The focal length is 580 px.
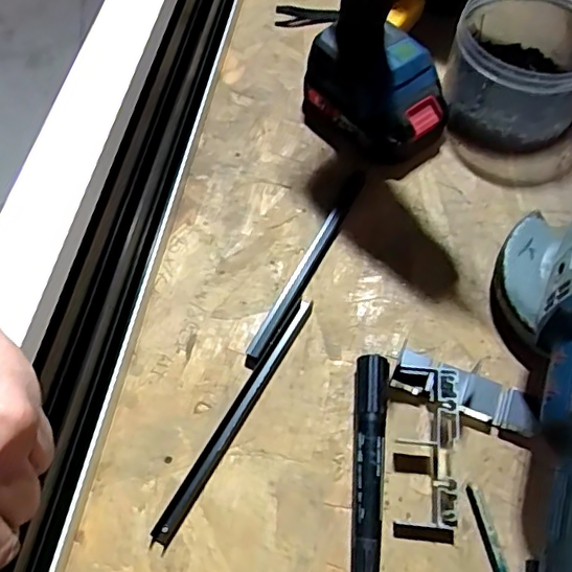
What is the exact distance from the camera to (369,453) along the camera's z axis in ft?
1.127

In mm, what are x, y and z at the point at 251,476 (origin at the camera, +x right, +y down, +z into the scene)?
(-21, 117, 355)

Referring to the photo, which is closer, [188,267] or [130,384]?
[130,384]

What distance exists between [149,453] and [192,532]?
0.056 metres

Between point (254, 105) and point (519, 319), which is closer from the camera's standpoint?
point (519, 319)

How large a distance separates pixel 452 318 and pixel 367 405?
9.7 centimetres

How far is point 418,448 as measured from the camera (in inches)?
14.23

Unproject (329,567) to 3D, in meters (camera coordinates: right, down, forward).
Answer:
(0.025, 0.161, 0.330)

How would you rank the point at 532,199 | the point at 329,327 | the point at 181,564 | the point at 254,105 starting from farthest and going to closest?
the point at 254,105 → the point at 532,199 → the point at 329,327 → the point at 181,564

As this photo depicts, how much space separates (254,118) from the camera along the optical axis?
50.6 centimetres

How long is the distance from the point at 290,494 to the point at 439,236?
0.720 ft

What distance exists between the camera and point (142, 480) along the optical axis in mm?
354

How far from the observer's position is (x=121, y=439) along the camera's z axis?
0.366 meters

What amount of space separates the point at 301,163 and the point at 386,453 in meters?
0.241

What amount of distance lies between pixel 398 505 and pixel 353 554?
0.141 feet

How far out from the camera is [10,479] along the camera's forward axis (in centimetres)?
21.4

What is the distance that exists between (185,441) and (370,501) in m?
0.119

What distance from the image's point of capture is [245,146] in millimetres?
489

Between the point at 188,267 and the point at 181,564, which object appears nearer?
the point at 181,564

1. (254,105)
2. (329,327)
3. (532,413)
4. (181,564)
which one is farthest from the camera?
(254,105)

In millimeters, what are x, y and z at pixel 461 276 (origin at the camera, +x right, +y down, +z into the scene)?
(128, -7, 427)

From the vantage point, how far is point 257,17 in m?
0.575

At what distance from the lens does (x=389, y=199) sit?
464 millimetres
